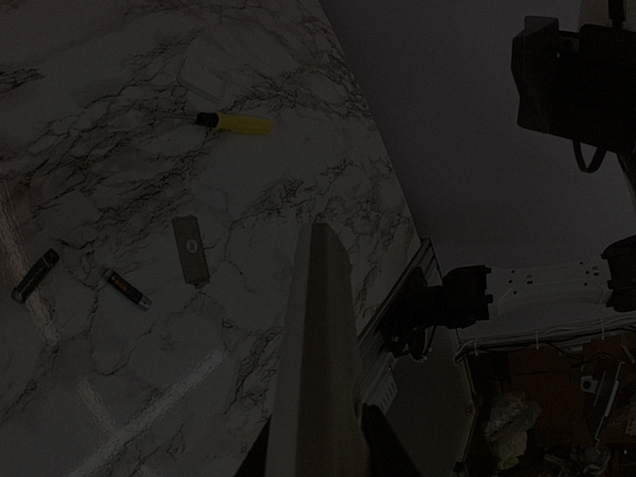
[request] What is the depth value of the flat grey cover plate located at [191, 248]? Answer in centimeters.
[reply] Somewhere near 26.6 cm.
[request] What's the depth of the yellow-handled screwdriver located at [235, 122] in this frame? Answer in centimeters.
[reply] The camera is 31.4 cm from the yellow-handled screwdriver located at [235, 122].
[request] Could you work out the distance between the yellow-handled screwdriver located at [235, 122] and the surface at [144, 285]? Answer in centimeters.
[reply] Roughly 18.2 cm.
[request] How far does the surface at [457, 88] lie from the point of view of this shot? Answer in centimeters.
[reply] Estimated at 56.3 cm.
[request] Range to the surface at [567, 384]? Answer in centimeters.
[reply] Roughly 181.5 cm.
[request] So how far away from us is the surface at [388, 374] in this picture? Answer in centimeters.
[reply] Looks like 47.1 cm.
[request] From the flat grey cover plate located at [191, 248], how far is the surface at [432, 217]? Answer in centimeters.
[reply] Straight line: 55.4 cm.
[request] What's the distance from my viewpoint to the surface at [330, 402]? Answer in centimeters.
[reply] Its depth is about 6.7 cm.
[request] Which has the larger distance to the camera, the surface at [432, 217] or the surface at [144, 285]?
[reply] The more distant is the surface at [432, 217].
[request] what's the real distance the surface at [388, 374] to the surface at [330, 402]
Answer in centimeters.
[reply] Close to 44.4 cm.
